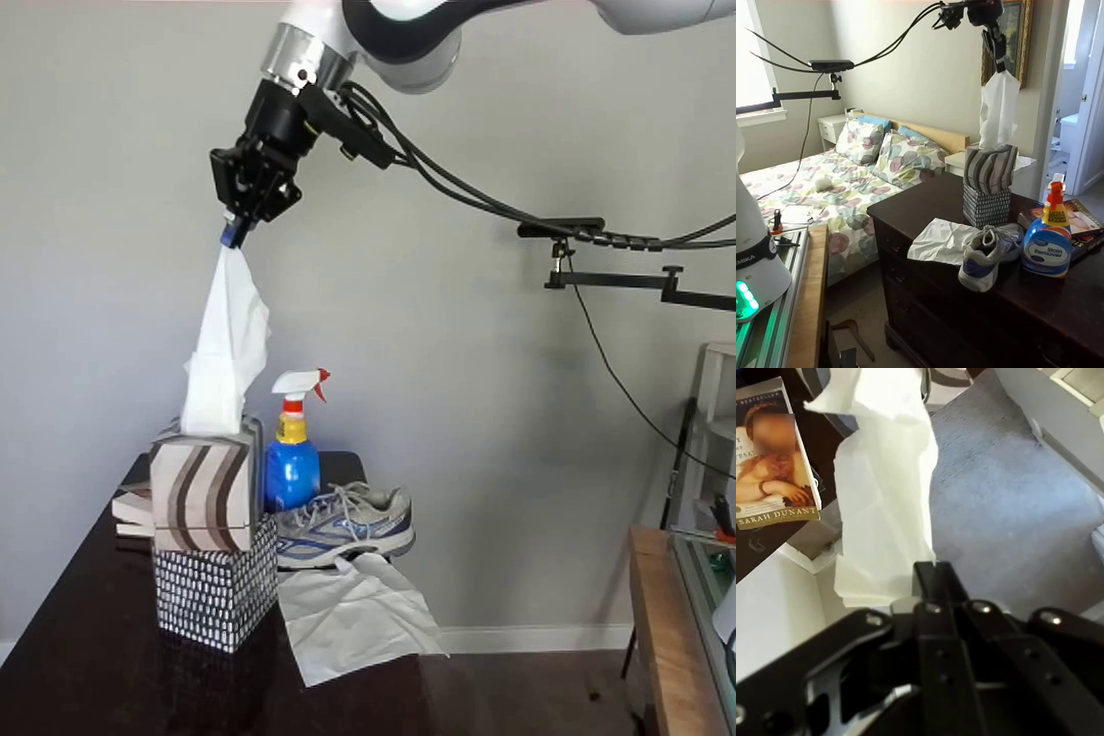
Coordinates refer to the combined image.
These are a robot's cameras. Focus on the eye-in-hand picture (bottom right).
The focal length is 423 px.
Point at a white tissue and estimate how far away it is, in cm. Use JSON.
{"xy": [885, 496], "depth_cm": 18.7}
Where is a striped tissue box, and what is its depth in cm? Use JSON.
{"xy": [948, 371], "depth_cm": 33.8}
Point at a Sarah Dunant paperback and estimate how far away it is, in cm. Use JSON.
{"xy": [752, 467], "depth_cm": 58.3}
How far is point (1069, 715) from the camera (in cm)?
7.6
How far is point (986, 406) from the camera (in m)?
1.590
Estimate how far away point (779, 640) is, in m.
1.345
